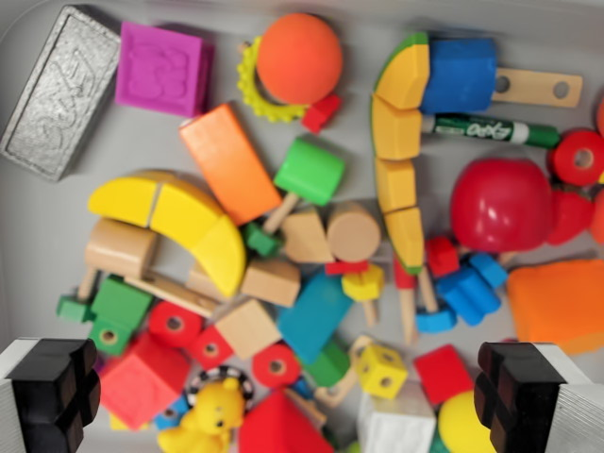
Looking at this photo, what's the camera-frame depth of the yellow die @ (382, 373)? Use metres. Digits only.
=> 0.425
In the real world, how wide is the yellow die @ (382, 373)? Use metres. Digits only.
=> 0.045
